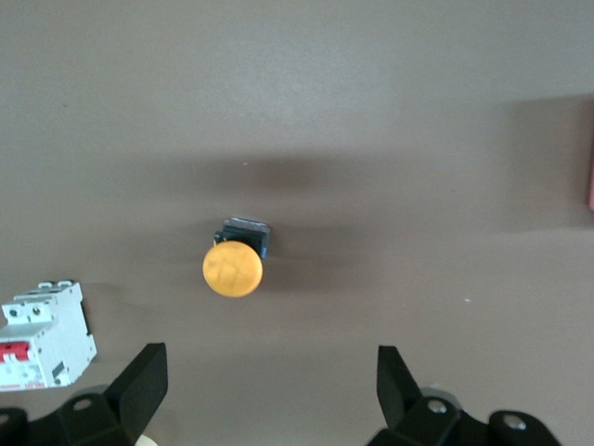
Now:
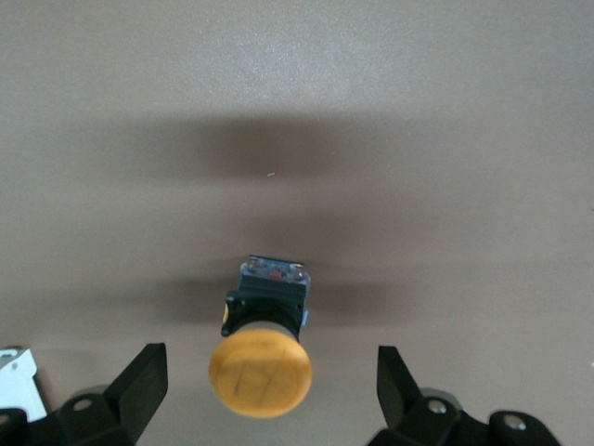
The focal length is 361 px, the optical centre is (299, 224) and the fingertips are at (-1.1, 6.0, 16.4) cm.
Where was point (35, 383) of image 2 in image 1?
[82, 307]
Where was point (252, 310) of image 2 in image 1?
[230, 239]
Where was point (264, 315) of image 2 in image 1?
[237, 240]
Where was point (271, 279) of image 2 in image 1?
[244, 228]
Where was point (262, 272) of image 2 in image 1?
[238, 225]
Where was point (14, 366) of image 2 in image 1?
[70, 291]
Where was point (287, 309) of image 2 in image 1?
[252, 242]
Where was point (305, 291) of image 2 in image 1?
[266, 235]
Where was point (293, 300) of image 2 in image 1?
[257, 238]
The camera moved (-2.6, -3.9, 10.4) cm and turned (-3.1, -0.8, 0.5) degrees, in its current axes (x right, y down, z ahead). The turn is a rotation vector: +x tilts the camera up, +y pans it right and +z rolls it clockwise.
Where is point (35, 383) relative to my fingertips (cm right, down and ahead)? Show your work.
In image 1: (82, 307)
Lens distortion: small
Corrected for the turn = (82, 307) rotated by (3.1, 0.8, -0.5) degrees = (92, 288)
Shift in y = 288 - 383 = -95 px
Pixels from centre = 288 - 224 = 64 px
Depth = (focal length · move down - pixels from centre · move ahead) / shift = (361 · (-3.9) - 64 · 10.4) / (-95) = (-1407.9 - 665.6) / (-95) = -2073.5 / (-95) = 21.8 cm
Right of the camera ≈ -16.1 cm
Down from the camera ≈ 9.8 cm
From the fingertips = (right, down, depth) - fingertips = (-16.1, 9.8, 21.8) - (-1.1, 6.0, 16.4) = (-15.0, 3.8, 5.4) cm
Between the fingers? no
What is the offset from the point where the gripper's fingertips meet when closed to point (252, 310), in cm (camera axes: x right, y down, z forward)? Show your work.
In image 1: (230, 239)
Lens distortion: small
Corrected for the turn = (230, 239) rotated by (3.1, 0.8, -0.5) degrees = (235, 220)
Shift in y = 220 - 310 = -90 px
Pixels from centre = 220 - 224 = -4 px
Depth = (focal length · move down - pixels from centre · move ahead) / shift = (361 · (-3.9) - (-4) · 10.4) / (-90) = (-1407.9 - (-41.6)) / (-90) = -1366.3 / (-90) = 15.2 cm
Right of the camera = (x - centre x) · depth / focal length = (252 - 299) · 15.2 / 361 = -2.0 cm
Down from the camera = (y - centre y) · depth / focal length = (310 - 224) · 15.2 / 361 = 3.6 cm
From the fingertips = (right, down, depth) - fingertips = (-2.0, 3.6, 15.2) - (-1.1, 6.0, 16.4) = (-0.9, -2.4, -1.2) cm
Between the fingers? no
